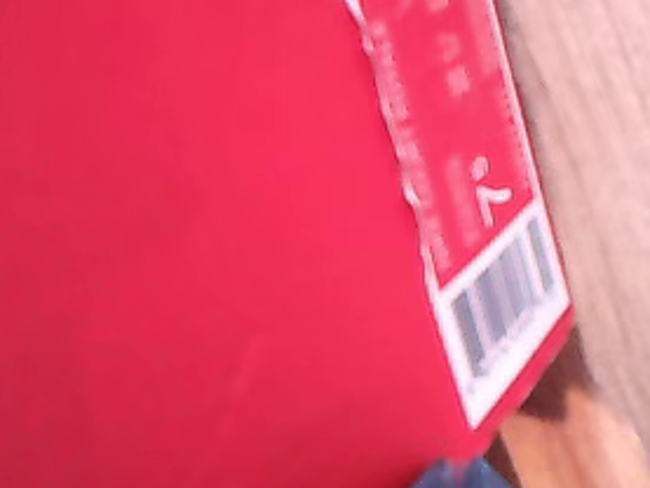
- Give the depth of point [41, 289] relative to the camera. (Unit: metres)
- Approximately 0.090 m.
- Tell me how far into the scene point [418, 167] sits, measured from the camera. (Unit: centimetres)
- 13.6 cm, roughly.
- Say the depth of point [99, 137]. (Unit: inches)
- It's 3.8 in away.
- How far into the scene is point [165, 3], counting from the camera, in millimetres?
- Its depth is about 103 mm.
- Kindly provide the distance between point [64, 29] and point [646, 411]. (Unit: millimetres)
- Somewhere around 121 mm.
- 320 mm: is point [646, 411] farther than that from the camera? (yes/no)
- no
